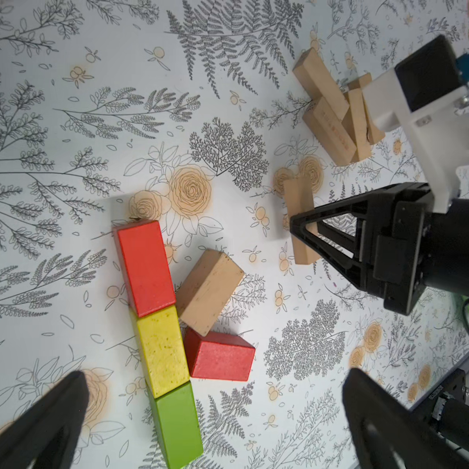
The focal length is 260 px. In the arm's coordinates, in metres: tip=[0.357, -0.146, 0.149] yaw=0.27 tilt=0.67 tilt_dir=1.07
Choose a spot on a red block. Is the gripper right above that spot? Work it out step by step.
Red block: pixel (138, 240)
Where the gripper would land: (140, 308)
Offset right in the image ≈ -0.002 m
Offset up in the image ≈ 0.045 m
Image right, in the arm's axes = (cos(yaw), sin(yaw)) = (cos(0.27), sin(0.27)) = (0.964, 0.267)
Image up, in the arm's axes = (-sin(yaw), cos(yaw)) = (-0.267, 0.964)
Move = offset right · image right + offset up · image up = -0.002 · (0.964, 0.267) + 0.045 · (-0.267, 0.964) = (-0.014, 0.043) m
Goal = tip + move = (0.357, -0.146) + (-0.014, 0.043) = (0.343, -0.103) m
Distance to move = √((-0.014)² + 0.043²) = 0.045 m
Lined up (within 0.02 m)? 0.045 ≥ 0.02, so no
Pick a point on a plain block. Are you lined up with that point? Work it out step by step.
Plain block: pixel (213, 279)
Where the gripper would land: (140, 308)
Offset right in the image ≈ 0.058 m
Offset up in the image ≈ 0.015 m
Image right, in the arm's axes = (cos(yaw), sin(yaw)) = (cos(0.27), sin(0.27)) = (0.964, 0.267)
Image up, in the arm's axes = (-sin(yaw), cos(yaw)) = (-0.267, 0.964)
Move = offset right · image right + offset up · image up = 0.058 · (0.964, 0.267) + 0.015 · (-0.267, 0.964) = (0.052, 0.030) m
Goal = tip + move = (0.357, -0.146) + (0.052, 0.030) = (0.409, -0.116) m
Distance to move = √(0.052² + 0.030²) = 0.060 m
Lined up (within 0.02 m)? 0.060 ≥ 0.02, so no
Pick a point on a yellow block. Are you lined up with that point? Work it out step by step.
Yellow block: pixel (156, 328)
Where the gripper would land: (140, 308)
Offset right in the image ≈ 0.012 m
Offset up in the image ≈ -0.015 m
Image right, in the arm's axes = (cos(yaw), sin(yaw)) = (cos(0.27), sin(0.27)) = (0.964, 0.267)
Image up, in the arm's axes = (-sin(yaw), cos(yaw)) = (-0.267, 0.964)
Move = offset right · image right + offset up · image up = 0.012 · (0.964, 0.267) + (-0.015) · (-0.267, 0.964) = (0.016, -0.011) m
Goal = tip + move = (0.357, -0.146) + (0.016, -0.011) = (0.373, -0.157) m
Distance to move = √(0.016² + (-0.011)²) = 0.019 m
Lined up (within 0.02 m)? 0.019 < 0.02, so yes
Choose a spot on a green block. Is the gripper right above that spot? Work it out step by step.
Green block: pixel (174, 411)
Where the gripper would land: (140, 308)
Offset right in the image ≈ 0.026 m
Offset up in the image ≈ -0.077 m
Image right, in the arm's axes = (cos(yaw), sin(yaw)) = (cos(0.27), sin(0.27)) = (0.964, 0.267)
Image up, in the arm's axes = (-sin(yaw), cos(yaw)) = (-0.267, 0.964)
Move = offset right · image right + offset up · image up = 0.026 · (0.964, 0.267) + (-0.077) · (-0.267, 0.964) = (0.046, -0.067) m
Goal = tip + move = (0.357, -0.146) + (0.046, -0.067) = (0.403, -0.213) m
Distance to move = √(0.046² + (-0.067)²) = 0.081 m
Lined up (within 0.02 m)? 0.081 ≥ 0.02, so no
